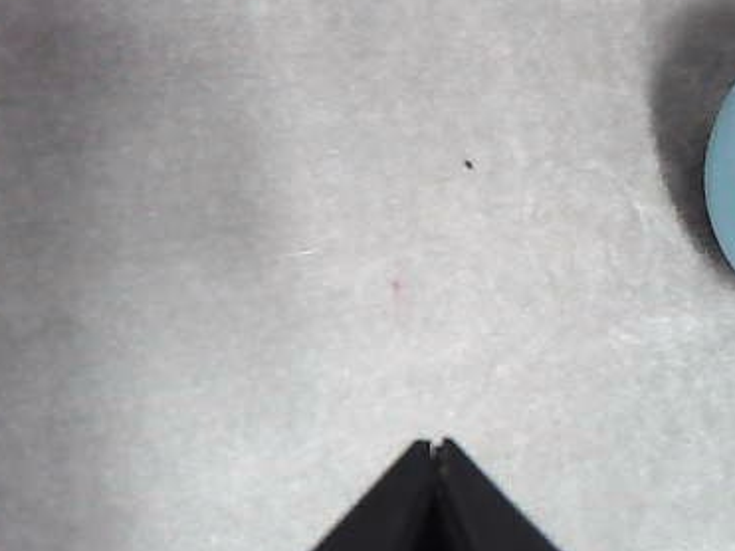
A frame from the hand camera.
The vector from the surface at (x=488, y=266) to the surface at (x=730, y=60) has a length of 140 mm.
From the viewpoint of this photo, the surface at (x=549, y=530) is 293 mm away.
The segment joining the surface at (x=518, y=335) and the surface at (x=365, y=110) has a length of 90 mm.
Measured point to point, the surface at (x=682, y=278) and the surface at (x=96, y=498) are 213 mm apart.
The surface at (x=730, y=60) appears at a camera distance of 348 mm.
